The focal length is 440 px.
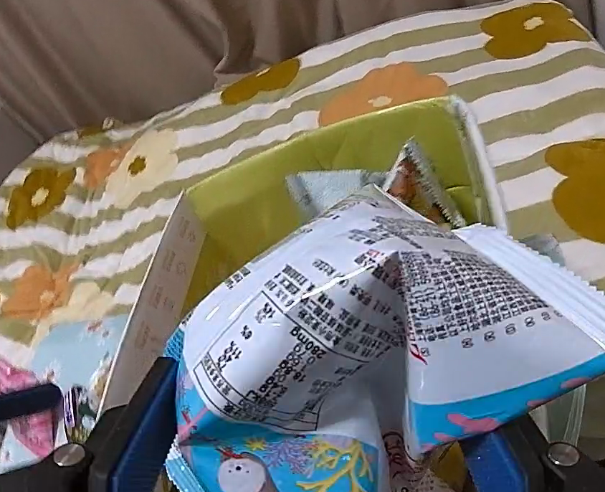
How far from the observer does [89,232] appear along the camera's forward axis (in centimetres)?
116.1

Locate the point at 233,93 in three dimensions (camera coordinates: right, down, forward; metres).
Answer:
(-0.206, -0.452, 1.239)

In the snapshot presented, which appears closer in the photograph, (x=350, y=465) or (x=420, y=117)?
(x=350, y=465)

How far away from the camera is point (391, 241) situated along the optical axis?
3.92 inches

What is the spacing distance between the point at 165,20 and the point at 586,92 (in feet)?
4.23

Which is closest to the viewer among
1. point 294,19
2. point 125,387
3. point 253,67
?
point 125,387

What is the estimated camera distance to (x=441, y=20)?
1006 mm

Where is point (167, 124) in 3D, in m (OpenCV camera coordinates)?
(-0.419, -0.376, 1.281)

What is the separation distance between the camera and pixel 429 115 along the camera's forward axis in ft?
1.01

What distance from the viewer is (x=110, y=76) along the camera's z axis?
153.2cm

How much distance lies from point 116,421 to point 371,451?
5.8cm

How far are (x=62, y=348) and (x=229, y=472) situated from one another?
22.55 inches

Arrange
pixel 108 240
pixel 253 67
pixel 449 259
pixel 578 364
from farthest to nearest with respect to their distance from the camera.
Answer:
1. pixel 253 67
2. pixel 108 240
3. pixel 449 259
4. pixel 578 364

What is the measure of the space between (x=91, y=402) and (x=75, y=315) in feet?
1.71

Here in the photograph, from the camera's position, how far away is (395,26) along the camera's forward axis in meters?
1.06

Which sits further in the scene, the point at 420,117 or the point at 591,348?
the point at 420,117

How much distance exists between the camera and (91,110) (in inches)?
66.85

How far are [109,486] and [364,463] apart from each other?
0.06 metres

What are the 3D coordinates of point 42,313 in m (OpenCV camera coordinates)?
(-0.655, 0.166, 0.958)

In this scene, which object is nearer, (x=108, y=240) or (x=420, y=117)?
(x=420, y=117)

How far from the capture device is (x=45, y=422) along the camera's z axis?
0.44 m

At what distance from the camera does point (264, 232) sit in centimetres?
39.5

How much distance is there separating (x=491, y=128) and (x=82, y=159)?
1.35 metres
